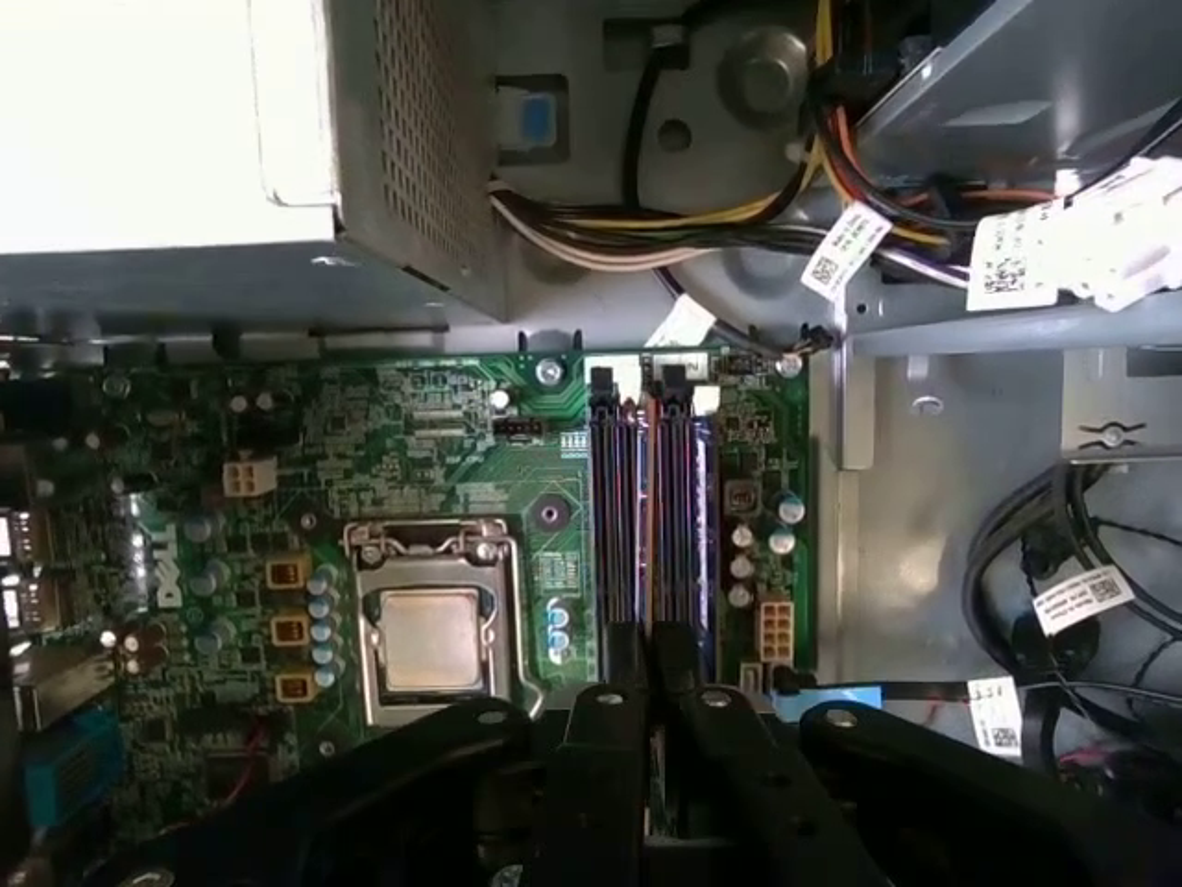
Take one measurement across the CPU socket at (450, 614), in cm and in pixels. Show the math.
Real size: about 5.0 cm
Endpoints: (358, 626), (519, 606)
Size in pixels = sqrt((519 - 358)^2 + (626 - 606)^2) = 162 px
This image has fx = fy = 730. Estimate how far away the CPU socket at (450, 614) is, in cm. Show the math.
Depth = focal length * real size / size in pixels = 730 * 5.0 / 162 = 22.5 cm
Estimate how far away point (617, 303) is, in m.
0.226
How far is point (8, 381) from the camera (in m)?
0.199
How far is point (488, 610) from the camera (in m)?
0.225
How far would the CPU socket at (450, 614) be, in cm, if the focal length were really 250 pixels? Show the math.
Depth = focal length * real size / size in pixels = 250 * 5.0 / 162 = 7.7 cm
